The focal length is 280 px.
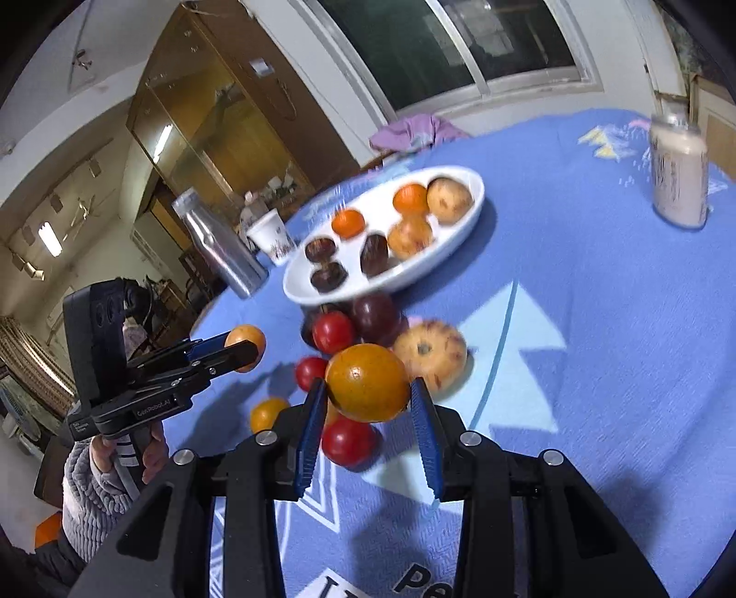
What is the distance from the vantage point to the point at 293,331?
1.011ft

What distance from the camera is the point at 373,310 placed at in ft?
0.667

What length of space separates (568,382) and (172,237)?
197.80 inches

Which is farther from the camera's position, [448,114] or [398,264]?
[448,114]

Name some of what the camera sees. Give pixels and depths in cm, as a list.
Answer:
- orange fruit (368, 383): 11.5 cm

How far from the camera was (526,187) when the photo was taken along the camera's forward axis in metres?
0.270

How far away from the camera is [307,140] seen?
1.184 meters

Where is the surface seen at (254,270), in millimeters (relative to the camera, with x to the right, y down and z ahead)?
(-203, -76, 464)

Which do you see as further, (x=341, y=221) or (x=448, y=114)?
(x=448, y=114)

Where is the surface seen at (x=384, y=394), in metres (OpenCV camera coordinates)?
(0.006, 0.034, 0.116)

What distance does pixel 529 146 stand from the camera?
340mm

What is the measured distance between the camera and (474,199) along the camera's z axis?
25.6 cm

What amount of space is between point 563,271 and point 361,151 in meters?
1.529

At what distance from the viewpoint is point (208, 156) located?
4.634 ft

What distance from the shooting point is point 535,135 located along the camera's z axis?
35.6cm

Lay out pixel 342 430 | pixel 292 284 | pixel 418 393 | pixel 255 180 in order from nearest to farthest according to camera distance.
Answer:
pixel 418 393, pixel 342 430, pixel 292 284, pixel 255 180

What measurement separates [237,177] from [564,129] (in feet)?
6.345

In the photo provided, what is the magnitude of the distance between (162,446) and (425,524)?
21.7cm
